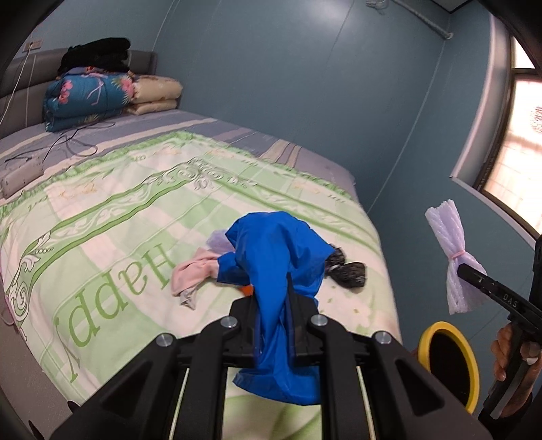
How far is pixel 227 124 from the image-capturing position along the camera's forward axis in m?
1.560

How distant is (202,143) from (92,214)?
61.1 cm

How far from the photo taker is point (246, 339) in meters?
0.070

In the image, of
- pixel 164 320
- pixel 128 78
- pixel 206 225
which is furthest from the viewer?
pixel 128 78

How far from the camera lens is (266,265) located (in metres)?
0.112

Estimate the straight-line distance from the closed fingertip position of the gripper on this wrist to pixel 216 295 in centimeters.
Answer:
19.2

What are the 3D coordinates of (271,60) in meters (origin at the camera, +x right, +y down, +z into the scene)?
(0.005, -1.409, 1.302)

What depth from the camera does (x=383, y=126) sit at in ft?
4.443

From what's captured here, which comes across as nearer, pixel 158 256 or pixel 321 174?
pixel 158 256

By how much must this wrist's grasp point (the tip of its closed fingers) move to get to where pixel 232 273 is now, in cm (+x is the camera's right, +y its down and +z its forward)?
(-2.5, -0.7, 0.1)

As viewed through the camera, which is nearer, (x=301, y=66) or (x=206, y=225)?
(x=206, y=225)

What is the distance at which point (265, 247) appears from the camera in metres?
0.119

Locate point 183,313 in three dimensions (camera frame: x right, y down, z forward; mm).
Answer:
(-118, 113, 247)

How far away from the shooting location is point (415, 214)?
999 mm

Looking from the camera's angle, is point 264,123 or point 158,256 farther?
point 264,123

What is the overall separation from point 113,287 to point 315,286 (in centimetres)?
27.4

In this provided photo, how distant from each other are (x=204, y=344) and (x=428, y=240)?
3.531ft

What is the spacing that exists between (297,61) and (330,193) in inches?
52.13

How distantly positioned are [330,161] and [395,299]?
1151mm

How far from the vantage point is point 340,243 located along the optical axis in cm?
50.3

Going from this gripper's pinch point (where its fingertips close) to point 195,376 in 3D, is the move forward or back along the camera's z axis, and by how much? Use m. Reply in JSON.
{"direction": "back", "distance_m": 0.084}

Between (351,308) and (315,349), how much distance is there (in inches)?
12.52

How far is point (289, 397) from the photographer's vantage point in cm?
6.6

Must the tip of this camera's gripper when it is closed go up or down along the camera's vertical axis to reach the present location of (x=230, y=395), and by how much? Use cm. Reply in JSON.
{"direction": "down", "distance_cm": 15.1}

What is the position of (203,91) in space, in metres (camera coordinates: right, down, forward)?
(-0.634, -1.294, 1.559)

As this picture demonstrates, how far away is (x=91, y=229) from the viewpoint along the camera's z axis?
0.284m

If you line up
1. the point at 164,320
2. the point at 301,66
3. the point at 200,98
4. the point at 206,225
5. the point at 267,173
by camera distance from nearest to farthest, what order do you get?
the point at 164,320 → the point at 206,225 → the point at 267,173 → the point at 301,66 → the point at 200,98
